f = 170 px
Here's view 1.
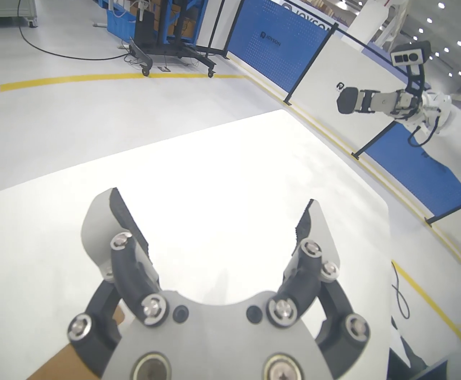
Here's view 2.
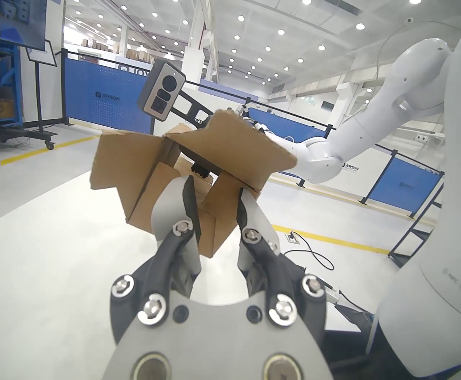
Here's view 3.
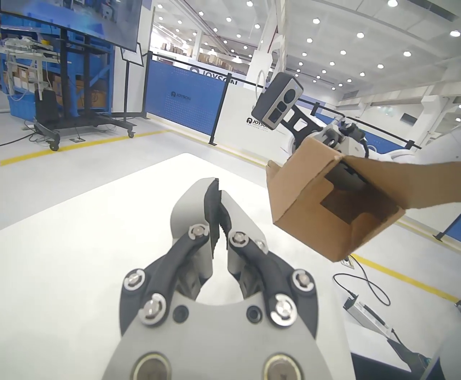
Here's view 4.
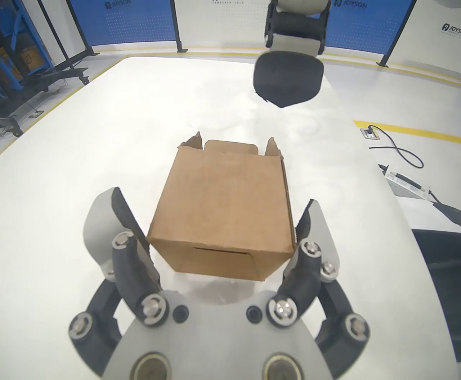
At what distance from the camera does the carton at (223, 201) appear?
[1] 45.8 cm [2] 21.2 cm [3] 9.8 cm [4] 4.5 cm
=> 3
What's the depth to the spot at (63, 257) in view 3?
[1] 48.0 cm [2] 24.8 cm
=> 2
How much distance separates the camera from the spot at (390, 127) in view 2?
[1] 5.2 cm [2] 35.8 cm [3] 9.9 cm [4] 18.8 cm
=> 2
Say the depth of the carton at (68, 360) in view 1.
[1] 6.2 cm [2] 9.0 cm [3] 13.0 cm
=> 3
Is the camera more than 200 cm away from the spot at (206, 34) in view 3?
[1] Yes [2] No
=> 1
